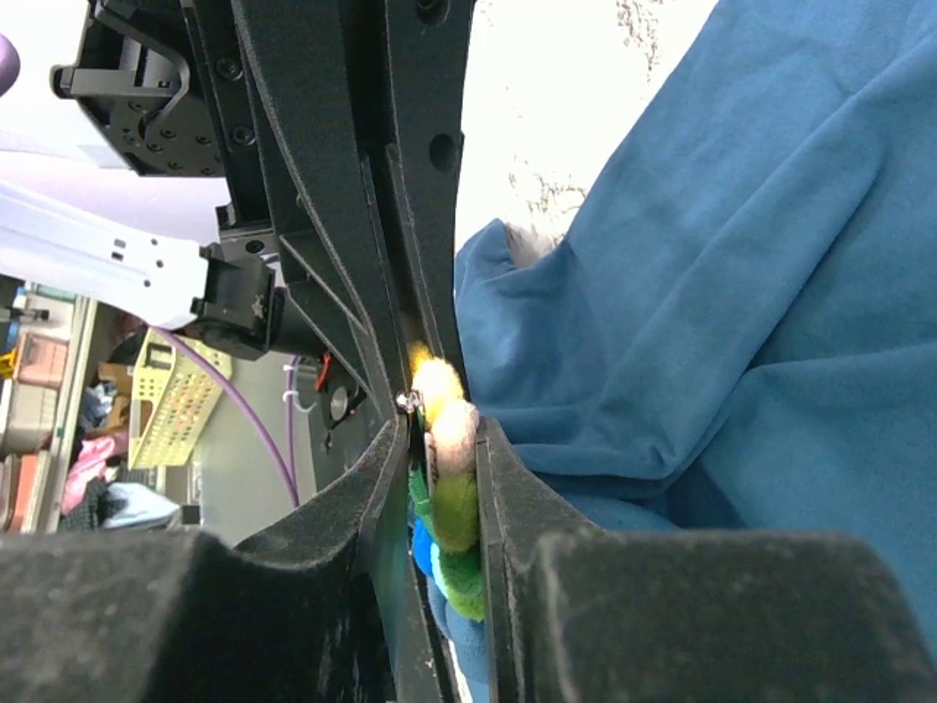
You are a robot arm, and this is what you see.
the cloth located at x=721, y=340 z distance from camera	0.226m.
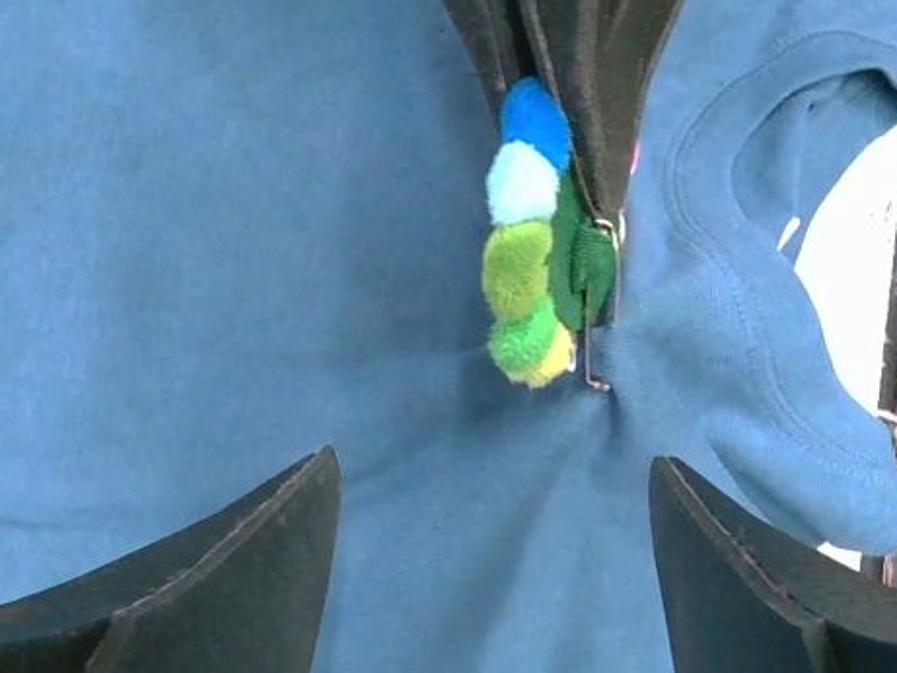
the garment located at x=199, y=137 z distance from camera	0.210m.
